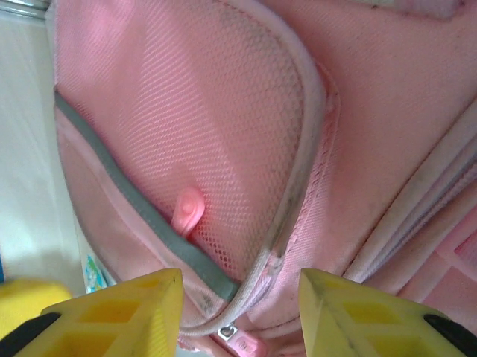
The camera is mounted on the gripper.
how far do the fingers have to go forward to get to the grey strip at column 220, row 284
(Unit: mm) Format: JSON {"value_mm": 10}
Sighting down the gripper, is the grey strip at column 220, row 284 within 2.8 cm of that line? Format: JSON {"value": true}
